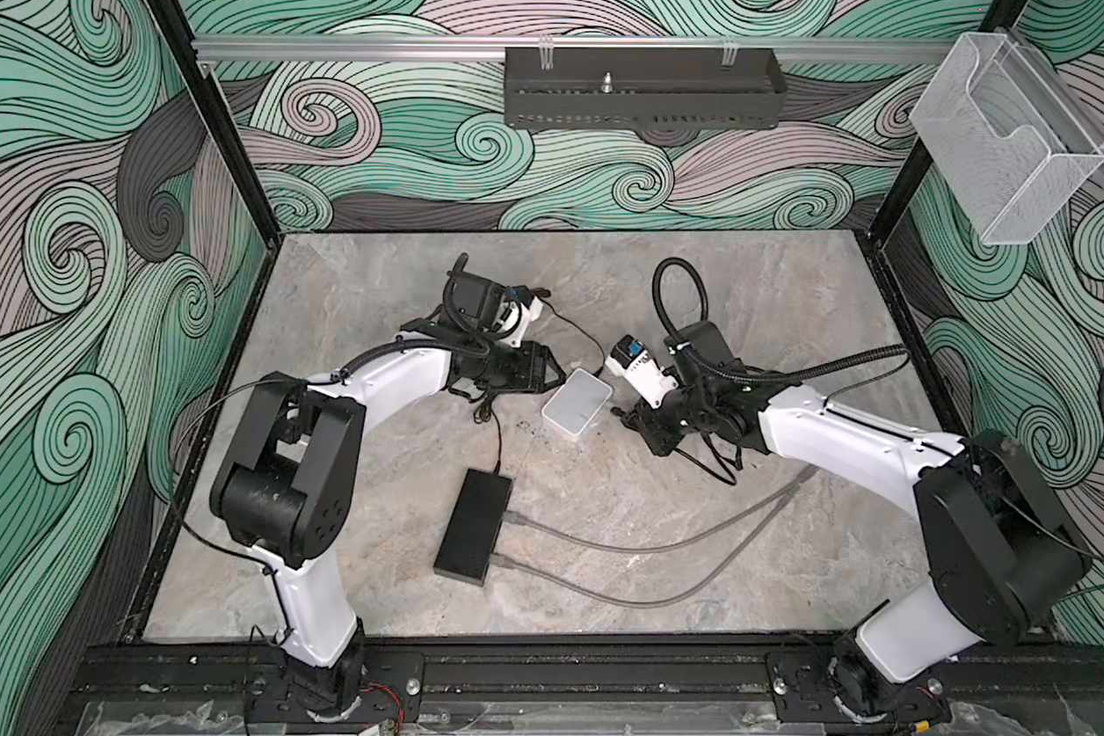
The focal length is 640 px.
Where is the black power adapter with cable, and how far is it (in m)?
(483, 413), 0.984 m
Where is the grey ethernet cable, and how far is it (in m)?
(516, 518), 0.871 m
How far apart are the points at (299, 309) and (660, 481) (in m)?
0.680
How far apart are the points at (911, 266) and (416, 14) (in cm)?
98.5
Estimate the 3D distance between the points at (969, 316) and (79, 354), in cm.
128.4
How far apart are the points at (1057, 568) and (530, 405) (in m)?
0.676
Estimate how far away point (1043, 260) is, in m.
0.886
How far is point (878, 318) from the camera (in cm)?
112.9
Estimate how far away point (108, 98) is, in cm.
83.5
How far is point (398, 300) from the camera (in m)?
1.142
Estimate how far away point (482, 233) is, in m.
1.270
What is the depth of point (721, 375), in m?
0.694
